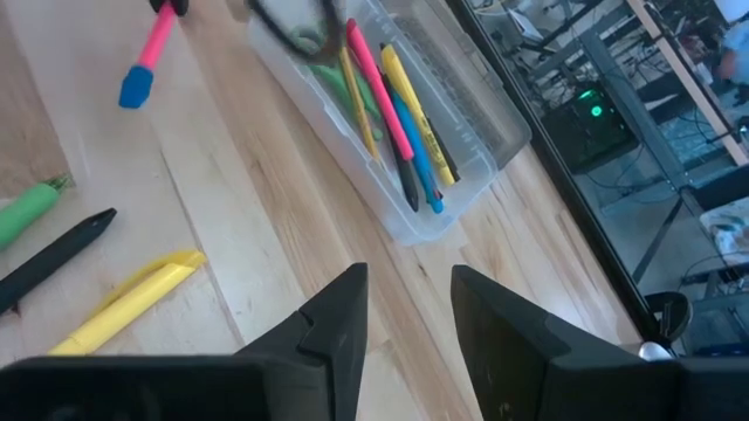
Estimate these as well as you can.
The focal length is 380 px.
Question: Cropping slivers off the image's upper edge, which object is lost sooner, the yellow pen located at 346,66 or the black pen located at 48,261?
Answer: the yellow pen

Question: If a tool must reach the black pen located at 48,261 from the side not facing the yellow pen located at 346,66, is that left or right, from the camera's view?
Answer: left

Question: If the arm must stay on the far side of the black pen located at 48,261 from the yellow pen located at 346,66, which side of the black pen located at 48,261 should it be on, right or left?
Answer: left

